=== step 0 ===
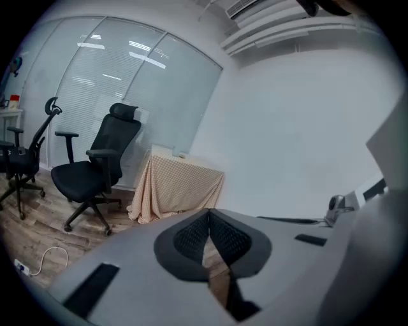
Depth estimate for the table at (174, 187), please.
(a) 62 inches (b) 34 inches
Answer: (b)
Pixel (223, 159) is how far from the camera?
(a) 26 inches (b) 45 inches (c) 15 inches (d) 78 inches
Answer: (b)
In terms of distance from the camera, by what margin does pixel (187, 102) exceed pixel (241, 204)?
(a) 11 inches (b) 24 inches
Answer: (a)
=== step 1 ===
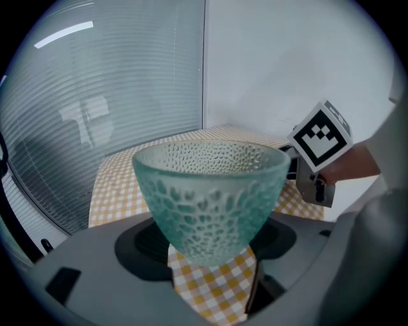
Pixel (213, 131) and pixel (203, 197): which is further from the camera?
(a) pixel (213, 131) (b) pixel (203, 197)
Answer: (a)
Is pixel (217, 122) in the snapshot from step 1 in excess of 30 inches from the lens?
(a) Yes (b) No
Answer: (b)
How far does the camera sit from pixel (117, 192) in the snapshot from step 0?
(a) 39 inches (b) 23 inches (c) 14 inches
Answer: (a)
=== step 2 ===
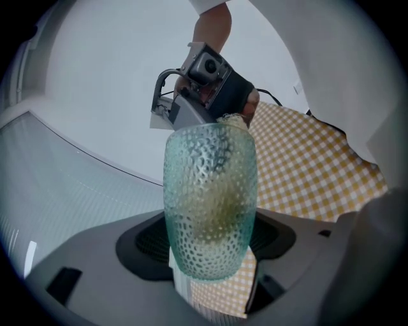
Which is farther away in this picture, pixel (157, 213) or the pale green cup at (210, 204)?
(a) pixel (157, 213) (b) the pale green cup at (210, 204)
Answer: (a)
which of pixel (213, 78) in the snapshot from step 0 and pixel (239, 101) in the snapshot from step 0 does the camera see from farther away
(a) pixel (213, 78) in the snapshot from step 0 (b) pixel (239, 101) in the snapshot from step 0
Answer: (a)
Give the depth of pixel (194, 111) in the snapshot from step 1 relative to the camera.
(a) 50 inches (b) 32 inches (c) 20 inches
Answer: (c)
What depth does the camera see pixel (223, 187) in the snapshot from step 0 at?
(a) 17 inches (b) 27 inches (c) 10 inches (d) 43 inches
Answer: (d)
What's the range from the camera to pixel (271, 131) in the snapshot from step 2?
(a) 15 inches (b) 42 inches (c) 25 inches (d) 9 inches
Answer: (d)
